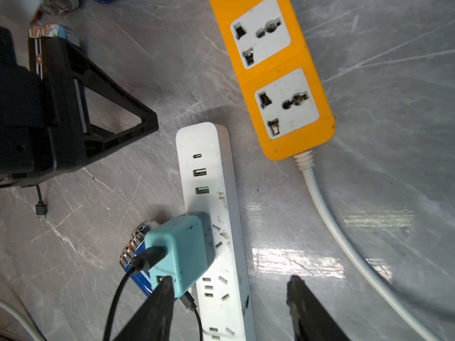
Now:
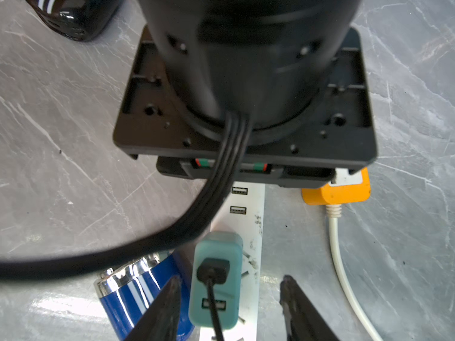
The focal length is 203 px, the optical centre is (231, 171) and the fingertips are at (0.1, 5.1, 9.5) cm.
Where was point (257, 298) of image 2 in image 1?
[234, 263]
